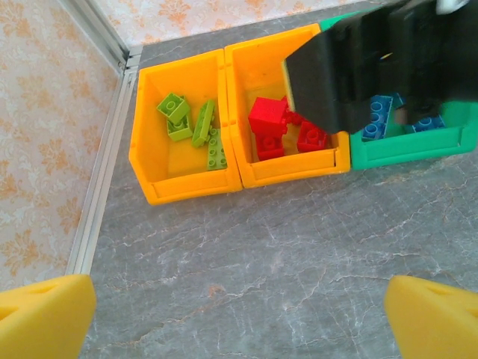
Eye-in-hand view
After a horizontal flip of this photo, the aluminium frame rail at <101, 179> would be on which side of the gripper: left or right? right
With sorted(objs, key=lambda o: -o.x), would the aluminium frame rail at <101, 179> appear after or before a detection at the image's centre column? after
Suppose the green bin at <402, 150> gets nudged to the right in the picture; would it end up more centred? no
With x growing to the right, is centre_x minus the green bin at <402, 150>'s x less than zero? yes
